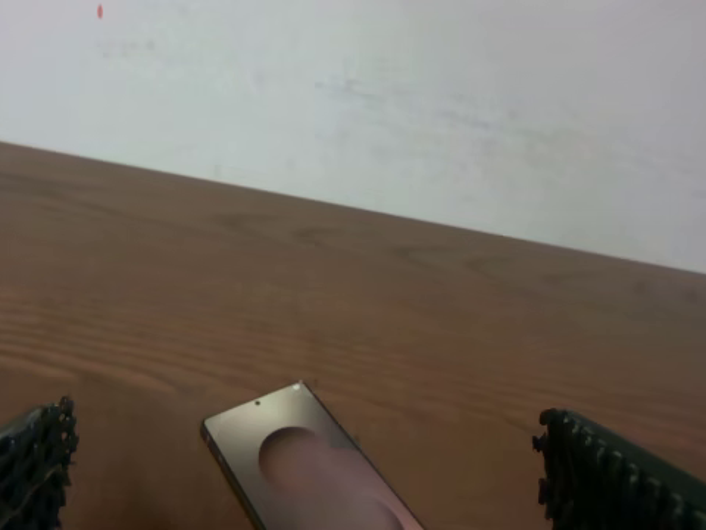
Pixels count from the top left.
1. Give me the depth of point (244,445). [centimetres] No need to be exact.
27 cm
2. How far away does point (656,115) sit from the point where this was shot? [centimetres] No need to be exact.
63 cm
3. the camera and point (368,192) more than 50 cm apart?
yes
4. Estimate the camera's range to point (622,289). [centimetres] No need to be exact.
64 cm
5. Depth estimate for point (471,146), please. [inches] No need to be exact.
24 in
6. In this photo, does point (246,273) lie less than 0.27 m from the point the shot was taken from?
no
